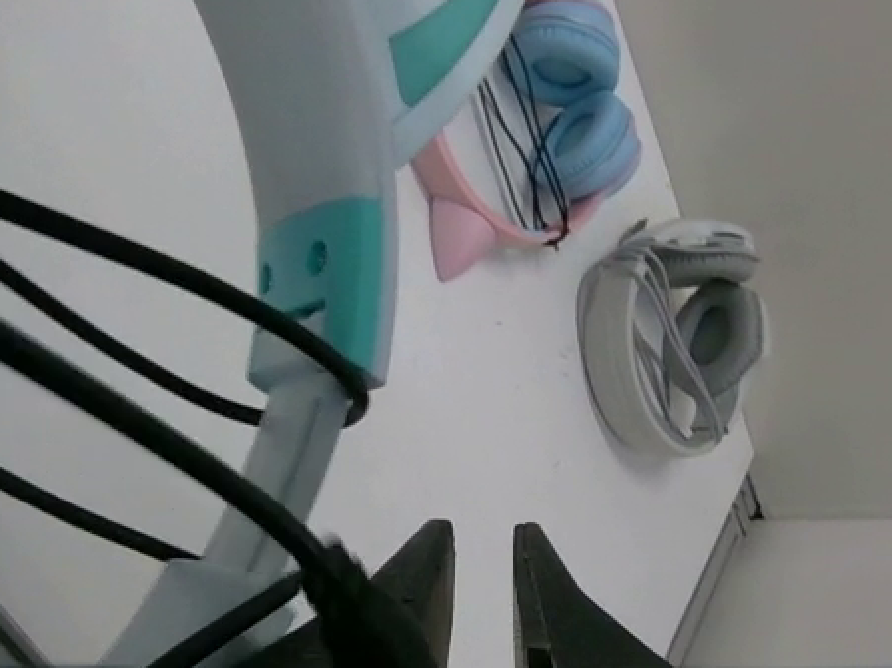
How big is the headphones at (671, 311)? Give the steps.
Real span: about 18.9 cm
Opposite edges: (661, 226), (688, 455)
Apparent span = sqrt((688 - 661)^2 + (455 - 226)^2) = 231 px
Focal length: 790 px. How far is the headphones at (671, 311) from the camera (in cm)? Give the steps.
Distance = focal length * real span / apparent span = 790 * 18.9 / 231 = 64.6 cm
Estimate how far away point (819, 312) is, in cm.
79.6
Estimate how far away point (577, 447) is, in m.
0.612
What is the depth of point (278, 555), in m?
0.092
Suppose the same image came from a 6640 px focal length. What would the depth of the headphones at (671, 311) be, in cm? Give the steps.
Distance = focal length * real span / apparent span = 6640 * 18.9 / 231 = 543.3 cm
